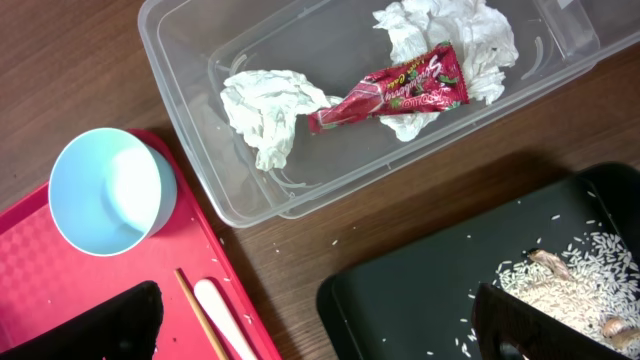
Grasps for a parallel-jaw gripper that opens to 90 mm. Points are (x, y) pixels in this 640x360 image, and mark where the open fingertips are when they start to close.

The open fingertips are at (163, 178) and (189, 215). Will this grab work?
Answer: No

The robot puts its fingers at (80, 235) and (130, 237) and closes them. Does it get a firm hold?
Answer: No

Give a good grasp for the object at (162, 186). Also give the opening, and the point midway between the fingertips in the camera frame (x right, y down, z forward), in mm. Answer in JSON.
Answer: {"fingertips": [[131, 220], [148, 264]], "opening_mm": 48, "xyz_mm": [-177, 63, 323]}

